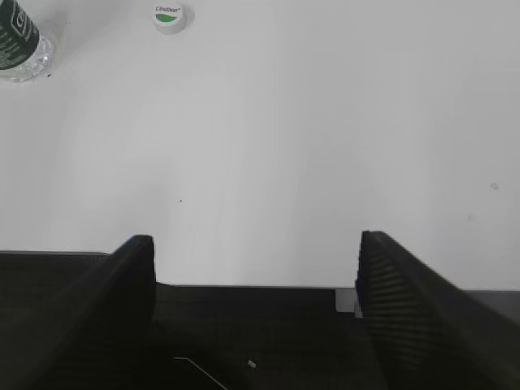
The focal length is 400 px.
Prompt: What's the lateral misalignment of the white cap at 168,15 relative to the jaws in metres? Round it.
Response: Best guess: 0.08 m to the left.

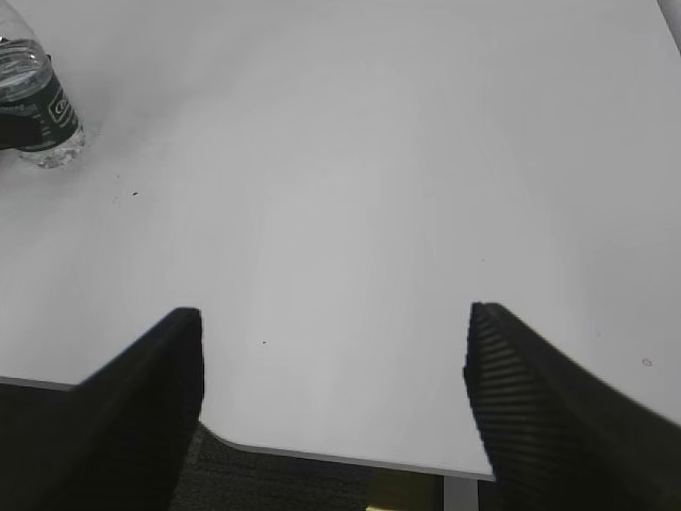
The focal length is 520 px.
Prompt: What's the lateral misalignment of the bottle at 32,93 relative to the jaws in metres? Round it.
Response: Best guess: 0.22 m to the left.

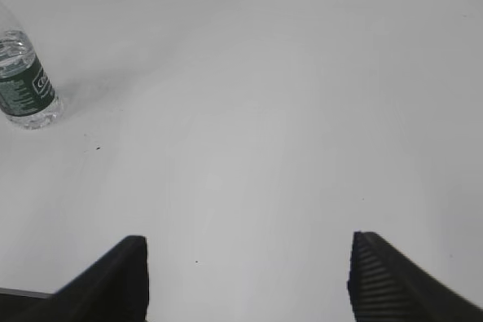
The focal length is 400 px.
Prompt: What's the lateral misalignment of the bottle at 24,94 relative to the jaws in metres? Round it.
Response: Best guess: 0.22 m to the left.

